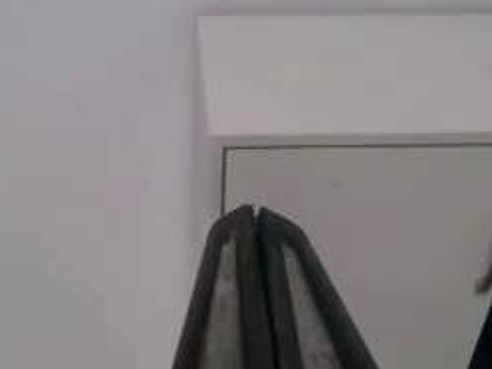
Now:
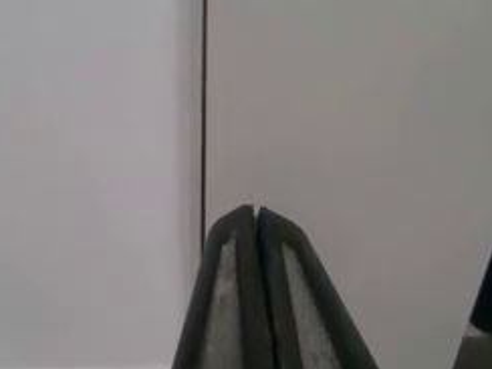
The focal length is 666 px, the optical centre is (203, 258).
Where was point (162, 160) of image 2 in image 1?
[176, 254]
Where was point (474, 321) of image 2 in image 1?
out of view
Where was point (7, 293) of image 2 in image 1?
[33, 365]
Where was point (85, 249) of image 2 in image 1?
[106, 328]
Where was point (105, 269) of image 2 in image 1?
[123, 344]
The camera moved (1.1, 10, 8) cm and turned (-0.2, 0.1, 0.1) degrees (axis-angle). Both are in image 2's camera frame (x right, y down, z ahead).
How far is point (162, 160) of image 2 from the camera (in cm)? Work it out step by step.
In image 1: (176, 254)
Lens distortion: small
Without the rotation = (176, 254) rotated by (0.2, -0.1, -0.1) degrees = (175, 252)
Shift in y = 252 - 160 = 92 px
Pixels from centre = 252 - 258 = -6 px
Depth = (focal length * move down - pixels from centre * move ahead) / shift = (666 * 10 - (-6) * 8) / 92 = (6660 - (-48)) / 92 = 6708 / 92 = 72.9 cm
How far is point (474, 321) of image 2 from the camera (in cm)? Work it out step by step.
In image 1: out of view, so can't triangulate
Depth by eye ~ 65.9 cm
